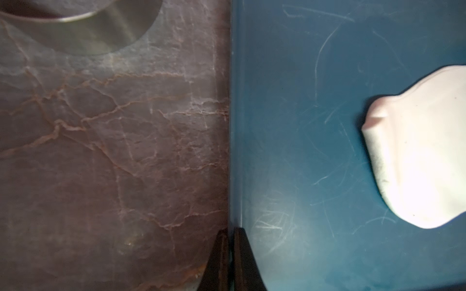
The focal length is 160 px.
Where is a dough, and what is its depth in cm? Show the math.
Position in the image: (415, 125)
Edges: (413, 85), (413, 224)
Span in pixels = 224 - 85 = 139 px
Real span ≈ 8.9 cm
Distance = focal length · real span / span in pixels = 160 · 8.9 / 139 = 10.2 cm
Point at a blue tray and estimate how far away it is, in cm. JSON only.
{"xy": [319, 55], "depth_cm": 10.1}
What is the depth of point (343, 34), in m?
0.104
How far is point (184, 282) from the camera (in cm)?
9.5
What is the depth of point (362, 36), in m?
0.106
